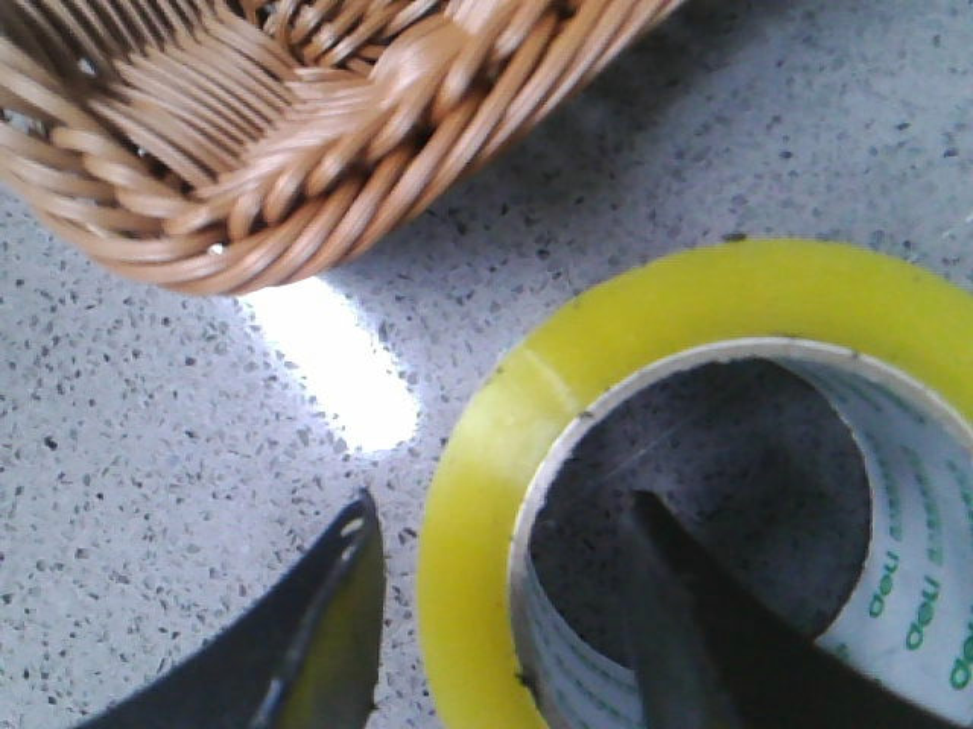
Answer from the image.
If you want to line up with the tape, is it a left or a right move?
Right
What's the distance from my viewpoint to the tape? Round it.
0.11m
